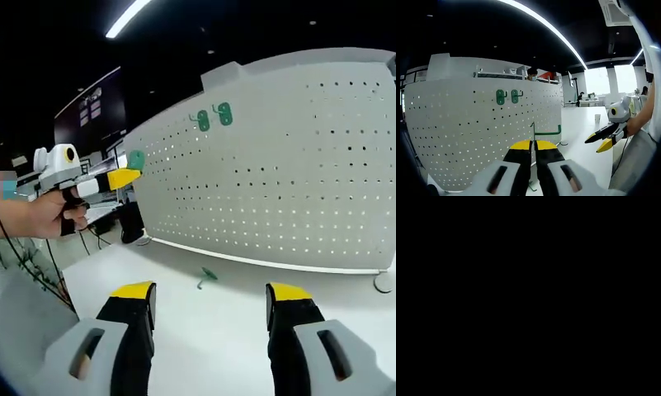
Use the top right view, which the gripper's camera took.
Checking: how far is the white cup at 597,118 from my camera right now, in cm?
Roughly 66.8 cm from the viewpoint.
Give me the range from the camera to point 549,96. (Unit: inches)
It's about 16.6 in away.
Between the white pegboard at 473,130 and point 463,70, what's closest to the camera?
The white pegboard at 473,130.
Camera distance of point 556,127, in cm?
That's 46.3 cm.
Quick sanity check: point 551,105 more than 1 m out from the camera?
no
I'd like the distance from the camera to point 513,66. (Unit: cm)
322.0 cm from the camera.
